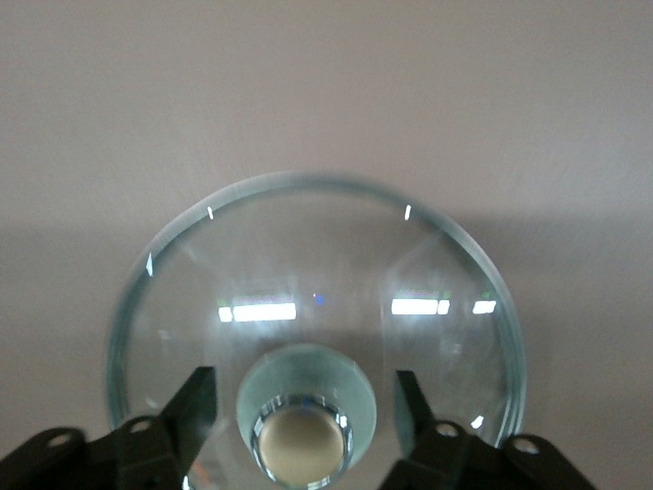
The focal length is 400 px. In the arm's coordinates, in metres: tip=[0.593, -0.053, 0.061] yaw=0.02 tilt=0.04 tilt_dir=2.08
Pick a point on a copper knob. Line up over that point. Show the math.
Copper knob: pixel (303, 439)
Spot straight below the gripper: (304, 398)
Error right in the image: about 0.001 m
Error up in the image: about -0.012 m
Image right, in the arm's axes = (cos(yaw), sin(yaw)) = (cos(0.02), sin(0.02)) = (1.000, 0.020)
Image up, in the arm's axes = (-sin(yaw), cos(yaw)) = (-0.020, 1.000)
Move = error right * image right + error up * image up = 0.001 * (1.000, 0.020) + (-0.012) * (-0.020, 1.000) = (0.001, -0.012) m
Target = tip + move = (0.593, -0.053) + (0.001, -0.012) = (0.594, -0.065) m
Distance to move = sqrt(0.001^2 + (-0.012)^2) = 0.012 m
Lined up before the move (within 0.02 m)? 0.012 < 0.02, so yes
